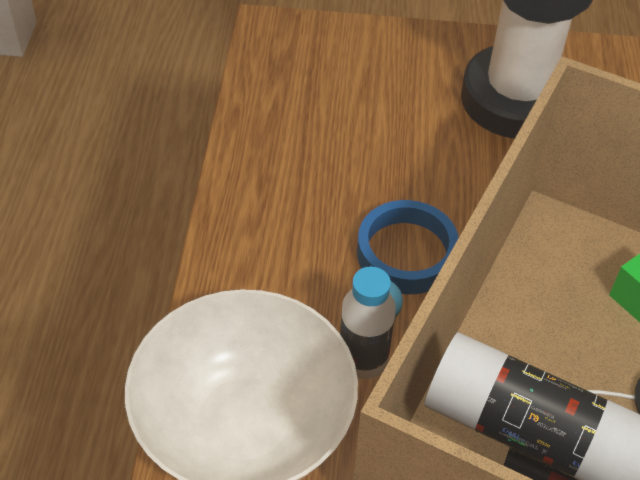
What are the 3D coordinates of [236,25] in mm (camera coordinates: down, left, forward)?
(-246, 96, 1178)

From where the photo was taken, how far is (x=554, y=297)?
0.95m

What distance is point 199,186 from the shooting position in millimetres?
1027

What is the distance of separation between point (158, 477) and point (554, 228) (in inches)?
17.52

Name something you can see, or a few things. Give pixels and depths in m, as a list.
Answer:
- bowl [241, 388]: 0.882 m

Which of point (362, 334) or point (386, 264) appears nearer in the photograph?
point (362, 334)

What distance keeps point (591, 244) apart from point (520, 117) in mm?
154

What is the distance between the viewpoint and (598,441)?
2.292 ft

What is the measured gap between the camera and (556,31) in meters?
0.99

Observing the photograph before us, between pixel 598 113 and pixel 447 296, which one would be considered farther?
pixel 598 113

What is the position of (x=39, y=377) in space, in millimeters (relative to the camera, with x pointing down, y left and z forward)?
(227, 463, 1699)

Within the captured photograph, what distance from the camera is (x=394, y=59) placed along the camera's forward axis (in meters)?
1.15

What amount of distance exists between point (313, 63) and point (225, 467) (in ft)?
1.62

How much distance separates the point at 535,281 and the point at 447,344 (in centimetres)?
12.4

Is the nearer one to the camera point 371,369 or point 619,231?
point 371,369

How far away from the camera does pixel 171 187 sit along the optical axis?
196.1 cm

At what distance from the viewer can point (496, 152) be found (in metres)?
1.06

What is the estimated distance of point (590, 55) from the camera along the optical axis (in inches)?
45.72
